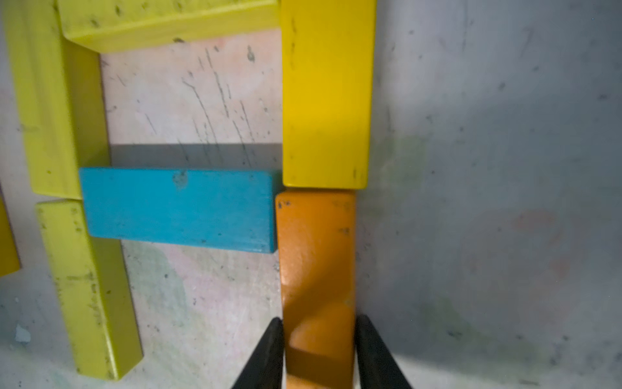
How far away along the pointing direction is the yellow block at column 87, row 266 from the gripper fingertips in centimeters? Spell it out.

Two centimetres

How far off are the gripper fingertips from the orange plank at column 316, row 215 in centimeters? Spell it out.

Five centimetres

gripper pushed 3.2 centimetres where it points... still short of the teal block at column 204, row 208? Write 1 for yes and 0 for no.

0

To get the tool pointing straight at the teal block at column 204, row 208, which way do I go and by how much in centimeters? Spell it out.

Left four centimetres; up five centimetres

